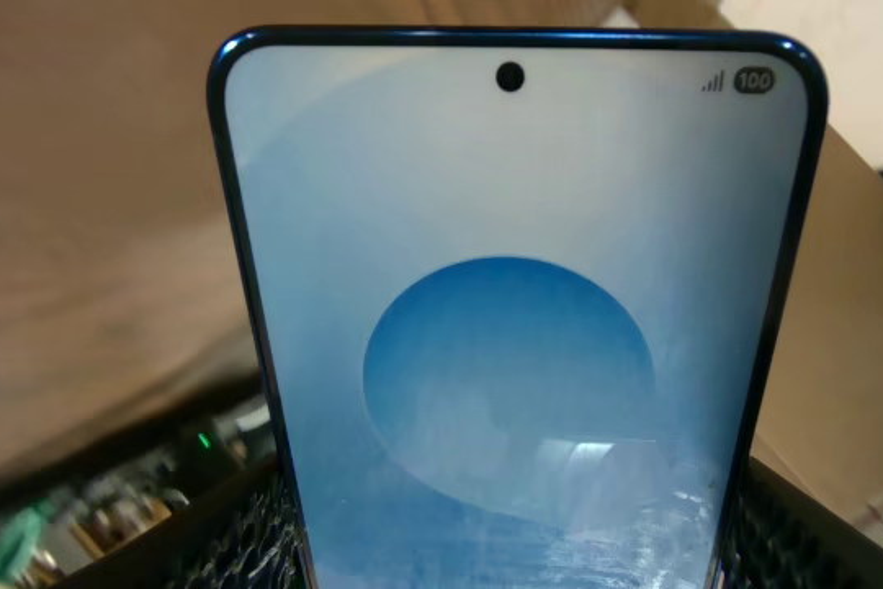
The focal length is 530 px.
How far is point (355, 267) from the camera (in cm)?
7.8
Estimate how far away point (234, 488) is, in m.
0.076
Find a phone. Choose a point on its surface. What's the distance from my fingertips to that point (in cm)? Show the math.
Where the fingertips would meet: at (510, 483), depth ≈ 9.5 cm
Phone: at (517, 195), depth ≈ 7.5 cm
Ahead = object depth - fingertip depth = 7.5 - 9.5 = -2.0 cm
Right of the fingertips ≈ 0.1 cm
Down from the fingertips ≈ -4.8 cm
Distance = sqrt(ahead^2 + right^2 + down^2) = sqrt((-2.0)^2 + 0.1^2 + (-4.8)^2) = 5.2 cm
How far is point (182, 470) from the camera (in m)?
0.473
